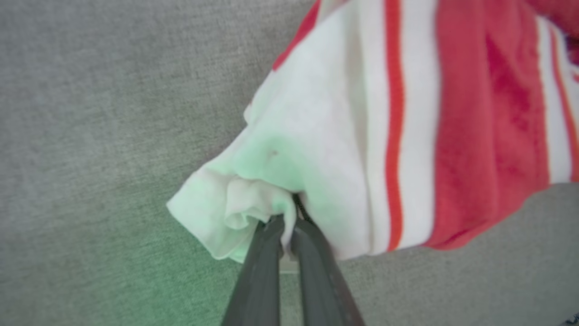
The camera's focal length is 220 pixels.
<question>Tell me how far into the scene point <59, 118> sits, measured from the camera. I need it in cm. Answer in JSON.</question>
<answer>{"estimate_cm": 9.0}</answer>
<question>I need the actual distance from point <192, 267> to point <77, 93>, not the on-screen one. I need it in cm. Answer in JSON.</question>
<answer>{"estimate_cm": 8.9}</answer>
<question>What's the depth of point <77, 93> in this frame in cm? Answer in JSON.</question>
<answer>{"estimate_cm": 9.1}</answer>
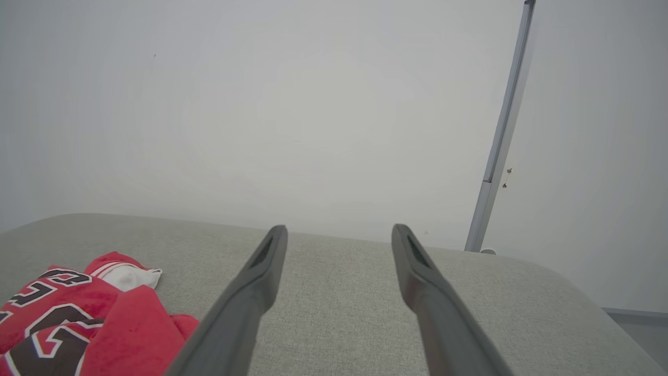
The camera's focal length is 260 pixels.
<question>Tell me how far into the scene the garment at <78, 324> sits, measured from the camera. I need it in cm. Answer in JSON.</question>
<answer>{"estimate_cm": 20.4}</answer>
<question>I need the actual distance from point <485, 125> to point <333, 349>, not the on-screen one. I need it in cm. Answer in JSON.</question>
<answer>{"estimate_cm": 53.7}</answer>
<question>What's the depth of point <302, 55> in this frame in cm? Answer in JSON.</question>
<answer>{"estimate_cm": 55.2}</answer>
